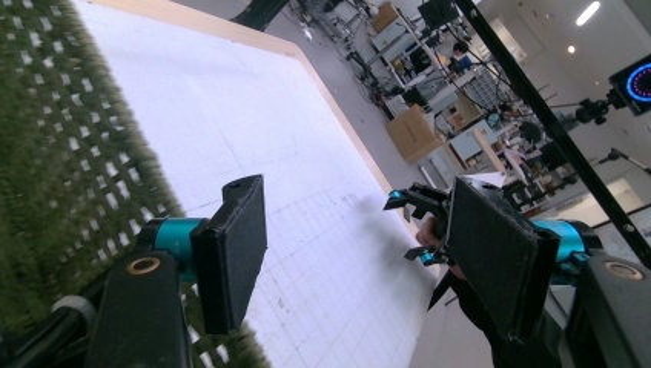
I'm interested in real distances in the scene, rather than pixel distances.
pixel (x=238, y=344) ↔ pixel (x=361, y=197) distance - 44.9 cm
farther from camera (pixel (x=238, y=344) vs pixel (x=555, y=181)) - pixel (x=555, y=181)
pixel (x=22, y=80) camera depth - 16.4 cm
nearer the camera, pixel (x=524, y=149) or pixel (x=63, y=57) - pixel (x=63, y=57)
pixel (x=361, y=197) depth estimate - 56.2 cm
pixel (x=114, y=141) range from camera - 14.0 cm
